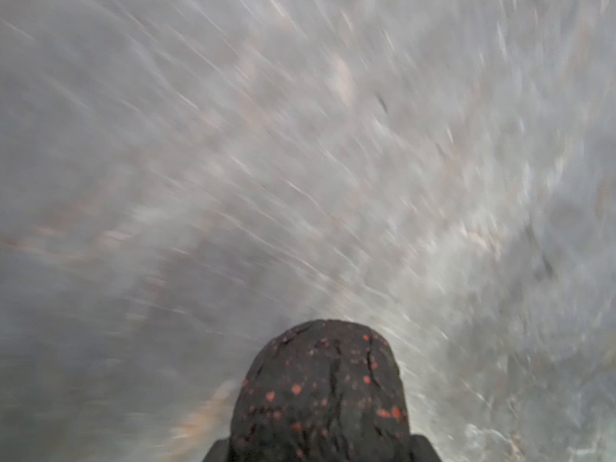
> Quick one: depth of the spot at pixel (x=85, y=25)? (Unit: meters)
Roughly 0.176 meters
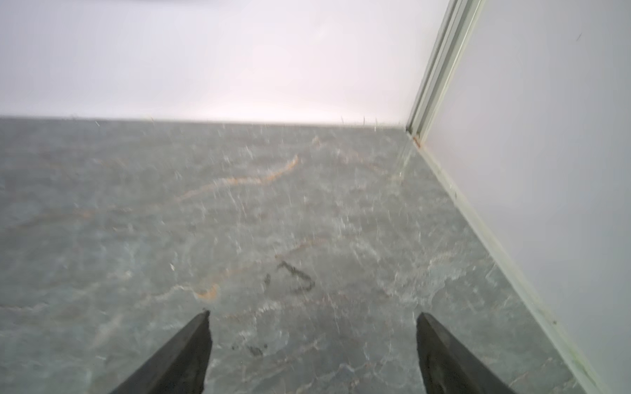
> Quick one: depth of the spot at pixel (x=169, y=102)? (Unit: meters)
Roughly 0.422 meters
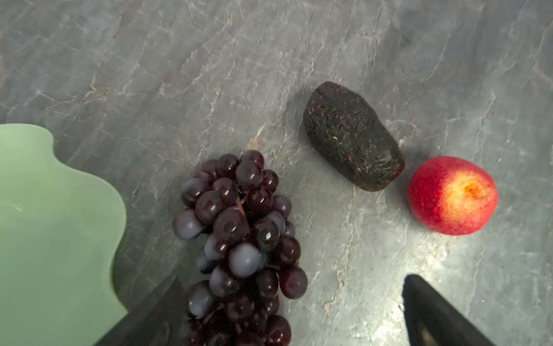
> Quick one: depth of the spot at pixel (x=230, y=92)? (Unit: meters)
Roughly 0.230 meters
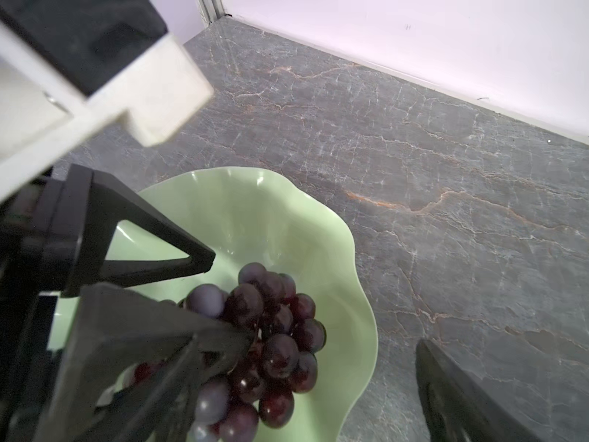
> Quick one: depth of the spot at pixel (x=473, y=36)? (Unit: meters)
Roughly 0.276 meters
